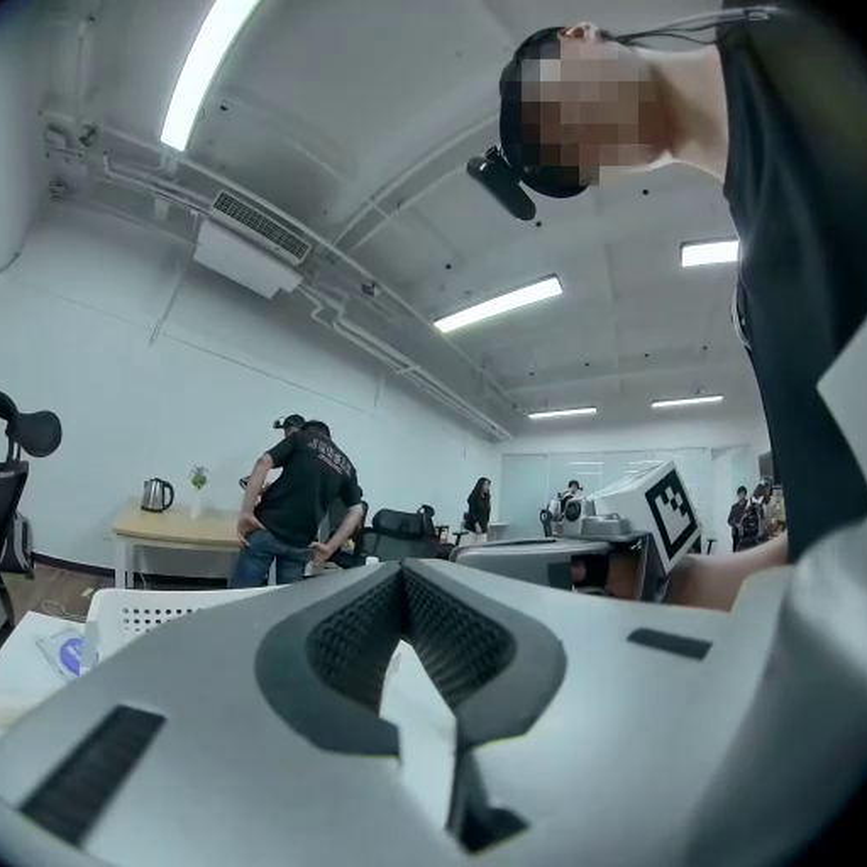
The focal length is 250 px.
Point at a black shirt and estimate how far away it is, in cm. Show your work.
Location: (320, 474)
Edge pixels: (260, 521), (342, 453)
Span in the image = sqrt((342 - 260)^2 + (521 - 453)^2) = 107 px
True span: about 57.0 cm
Depth = focal length * true span / span in the image = 250 * 57.0 / 107 = 133.2 cm
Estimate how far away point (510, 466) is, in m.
5.79
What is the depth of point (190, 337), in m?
1.93
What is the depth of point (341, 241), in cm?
228.6
